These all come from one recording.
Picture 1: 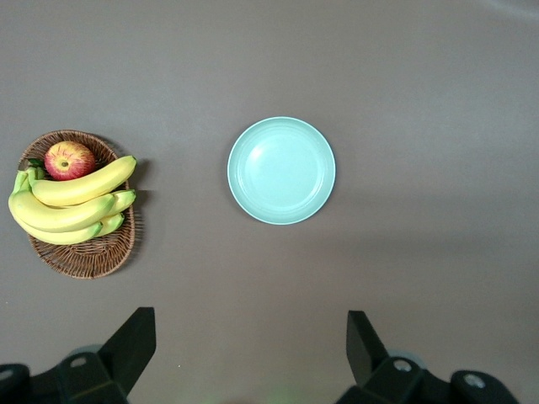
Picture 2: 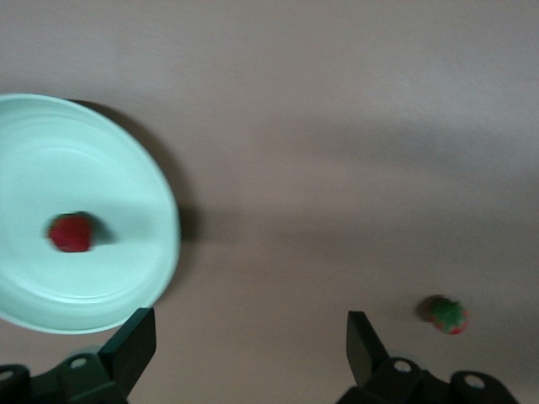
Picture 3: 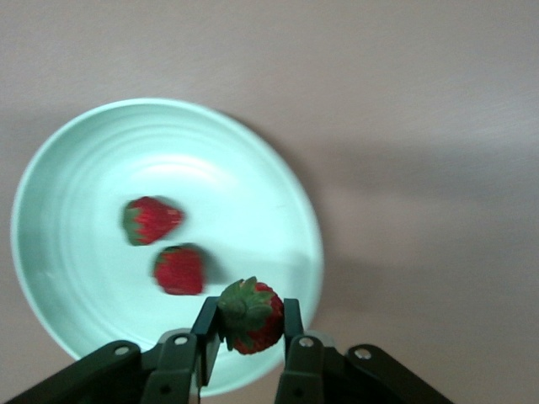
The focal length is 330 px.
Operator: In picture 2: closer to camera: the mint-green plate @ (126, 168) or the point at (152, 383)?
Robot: The mint-green plate @ (126, 168)
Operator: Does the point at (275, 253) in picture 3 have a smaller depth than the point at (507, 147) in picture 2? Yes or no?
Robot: Yes
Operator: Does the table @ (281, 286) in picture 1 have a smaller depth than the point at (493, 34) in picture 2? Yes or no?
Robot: No
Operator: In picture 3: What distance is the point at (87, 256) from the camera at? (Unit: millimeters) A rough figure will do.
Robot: 230 millimeters
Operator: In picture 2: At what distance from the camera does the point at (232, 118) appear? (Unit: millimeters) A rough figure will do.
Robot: 258 millimeters
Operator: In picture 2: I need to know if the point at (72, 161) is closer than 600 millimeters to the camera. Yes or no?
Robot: Yes
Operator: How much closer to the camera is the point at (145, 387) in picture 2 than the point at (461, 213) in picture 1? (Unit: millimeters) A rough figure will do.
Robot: 308 millimeters
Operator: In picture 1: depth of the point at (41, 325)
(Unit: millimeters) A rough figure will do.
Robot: 668 millimeters
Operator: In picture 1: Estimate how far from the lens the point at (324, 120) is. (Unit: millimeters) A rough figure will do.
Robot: 612 millimeters
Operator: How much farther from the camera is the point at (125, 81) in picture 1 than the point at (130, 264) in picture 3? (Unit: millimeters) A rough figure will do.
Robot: 364 millimeters
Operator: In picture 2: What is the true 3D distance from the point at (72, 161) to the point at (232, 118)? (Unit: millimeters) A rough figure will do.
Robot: 133 millimeters
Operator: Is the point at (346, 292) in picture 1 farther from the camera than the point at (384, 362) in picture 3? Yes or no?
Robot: Yes
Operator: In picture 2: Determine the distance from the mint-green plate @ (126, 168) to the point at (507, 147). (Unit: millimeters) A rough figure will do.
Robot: 312 millimeters
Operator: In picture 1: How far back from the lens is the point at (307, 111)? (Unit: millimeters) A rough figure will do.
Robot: 608 millimeters
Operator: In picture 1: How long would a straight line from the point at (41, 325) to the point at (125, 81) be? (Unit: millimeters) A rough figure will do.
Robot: 524 millimeters
